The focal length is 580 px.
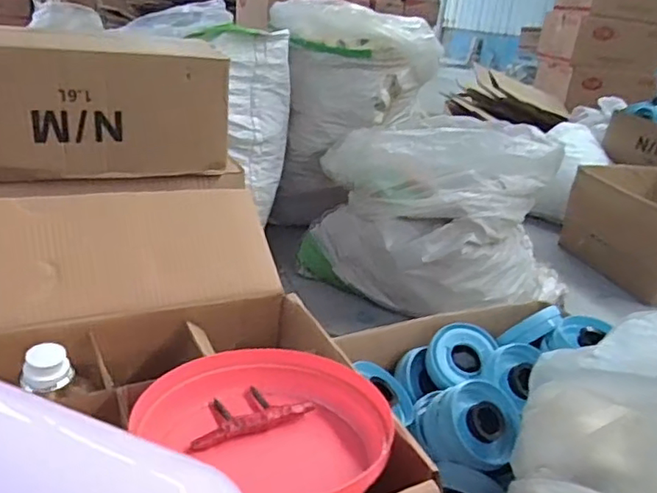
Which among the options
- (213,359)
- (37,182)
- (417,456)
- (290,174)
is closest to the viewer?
(417,456)

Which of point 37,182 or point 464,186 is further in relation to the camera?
point 464,186

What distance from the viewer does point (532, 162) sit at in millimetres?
1605

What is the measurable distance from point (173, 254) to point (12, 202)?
20.9 centimetres

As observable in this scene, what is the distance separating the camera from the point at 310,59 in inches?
75.99

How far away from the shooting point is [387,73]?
6.512 feet

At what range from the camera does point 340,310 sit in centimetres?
180.5

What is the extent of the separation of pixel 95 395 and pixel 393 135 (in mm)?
1197

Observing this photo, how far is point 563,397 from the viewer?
30.21 inches

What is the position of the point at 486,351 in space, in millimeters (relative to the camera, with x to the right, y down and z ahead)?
(282, 186, 1028)

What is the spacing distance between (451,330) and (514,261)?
2.375 ft

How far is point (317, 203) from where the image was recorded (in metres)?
2.105

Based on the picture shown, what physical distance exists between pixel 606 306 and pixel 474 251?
3.859 ft

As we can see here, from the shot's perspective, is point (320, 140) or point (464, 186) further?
point (320, 140)

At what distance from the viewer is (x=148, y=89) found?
1123 mm

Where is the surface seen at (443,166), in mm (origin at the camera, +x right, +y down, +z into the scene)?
(311, -216, 1557)

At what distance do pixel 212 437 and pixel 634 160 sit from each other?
8.066ft

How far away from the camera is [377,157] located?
5.270 ft

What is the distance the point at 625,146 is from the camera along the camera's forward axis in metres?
2.476

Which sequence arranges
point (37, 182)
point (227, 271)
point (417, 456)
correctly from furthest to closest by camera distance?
point (37, 182)
point (227, 271)
point (417, 456)

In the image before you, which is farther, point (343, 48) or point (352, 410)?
point (343, 48)

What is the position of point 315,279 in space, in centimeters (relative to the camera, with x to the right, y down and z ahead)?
(-4.1, 11.0, 194.3)

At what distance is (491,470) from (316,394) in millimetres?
387
